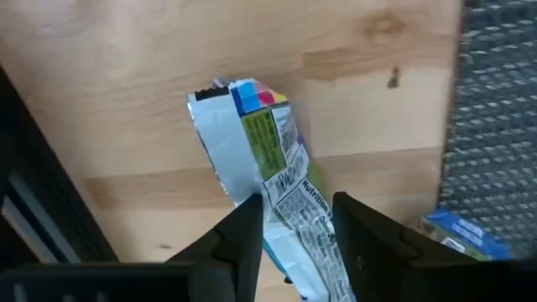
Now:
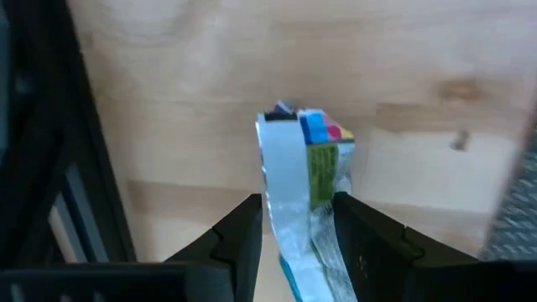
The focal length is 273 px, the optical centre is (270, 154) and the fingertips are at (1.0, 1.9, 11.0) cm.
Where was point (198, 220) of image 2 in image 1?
[167, 206]
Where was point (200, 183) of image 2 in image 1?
[156, 168]
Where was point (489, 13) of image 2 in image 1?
out of view
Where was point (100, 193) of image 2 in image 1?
[57, 196]
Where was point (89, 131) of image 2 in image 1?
[26, 136]
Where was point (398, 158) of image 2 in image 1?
[337, 106]
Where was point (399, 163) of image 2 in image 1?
[340, 111]
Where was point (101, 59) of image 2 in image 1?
[17, 57]
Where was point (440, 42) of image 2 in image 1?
out of view
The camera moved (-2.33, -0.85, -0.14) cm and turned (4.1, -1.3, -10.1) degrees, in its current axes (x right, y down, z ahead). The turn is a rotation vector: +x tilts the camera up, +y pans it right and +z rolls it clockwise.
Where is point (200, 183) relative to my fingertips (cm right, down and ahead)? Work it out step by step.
In image 1: (156, 168)
Lens distortion: small
Without the rotation = (156, 168) rotated by (-4.1, 1.3, 10.1) degrees = (160, 168)
Disparity in x = 160 - 200 = -40 px
Pixels from centre = 160 - 270 = -110 px
Depth = (focal length * move right - pixels from centre * move ahead) / disparity = (273 * (-2.33) - (-110) * (-0.14)) / (-40) = (-636.09 - 15.4) / (-40) = -651.49 / (-40) = 16.3 cm
Right of the camera = (x - centre x) * depth / focal length = (200 - 270) * 16.3 / 273 = -4.2 cm
Down from the camera = (y - centre y) * depth / focal length = (183 - 154) * 16.3 / 273 = 1.7 cm
Offset = (right, down, depth) - fingertips = (-4.2, 1.7, 16.3) - (1.0, 1.9, 11.0) = (-5.2, -0.2, 5.3) cm
Between the fingers? no
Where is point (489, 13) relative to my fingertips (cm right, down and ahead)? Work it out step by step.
In image 1: out of view, so can't triangulate
Depth ≈ 9.6 cm
Right of the camera ≈ 7.8 cm
Down from the camera ≈ -5.1 cm
Offset = (right, down, depth) - fingertips = (7.8, -5.1, 9.6) - (1.0, 1.9, 11.0) = (6.8, -7.0, -1.4) cm
Between the fingers? no
